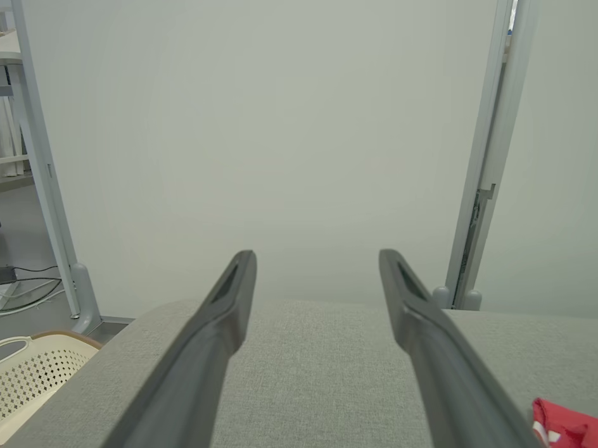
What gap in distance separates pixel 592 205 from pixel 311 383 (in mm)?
740

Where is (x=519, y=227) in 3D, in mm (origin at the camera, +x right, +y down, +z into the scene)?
(509, 7, 663)

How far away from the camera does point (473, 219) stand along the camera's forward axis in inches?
27.53

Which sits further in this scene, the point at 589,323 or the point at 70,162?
the point at 70,162

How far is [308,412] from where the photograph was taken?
27.1 cm

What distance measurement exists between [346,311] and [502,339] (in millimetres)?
207

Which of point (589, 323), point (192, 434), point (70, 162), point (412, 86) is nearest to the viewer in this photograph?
point (192, 434)

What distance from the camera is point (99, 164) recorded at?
78.5 cm

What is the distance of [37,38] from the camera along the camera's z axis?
2.329ft

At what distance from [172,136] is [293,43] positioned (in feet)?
1.111

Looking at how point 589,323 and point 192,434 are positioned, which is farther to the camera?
point 589,323

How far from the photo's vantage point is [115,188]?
800 millimetres

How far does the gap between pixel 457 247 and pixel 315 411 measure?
1.928 ft

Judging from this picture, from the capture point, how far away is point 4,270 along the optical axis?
118.2cm

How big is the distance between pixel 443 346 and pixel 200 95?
0.745 m

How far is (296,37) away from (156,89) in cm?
32.8

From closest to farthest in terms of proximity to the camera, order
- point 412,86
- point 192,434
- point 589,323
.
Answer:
point 192,434, point 589,323, point 412,86

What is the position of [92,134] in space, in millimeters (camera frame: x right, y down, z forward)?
(-483, -211, 764)

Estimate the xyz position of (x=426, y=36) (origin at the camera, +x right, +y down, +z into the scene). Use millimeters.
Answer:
(251, -371, 595)

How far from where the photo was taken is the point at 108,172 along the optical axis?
78.9cm

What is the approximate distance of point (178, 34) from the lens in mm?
667

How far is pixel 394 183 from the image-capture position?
2.270 feet
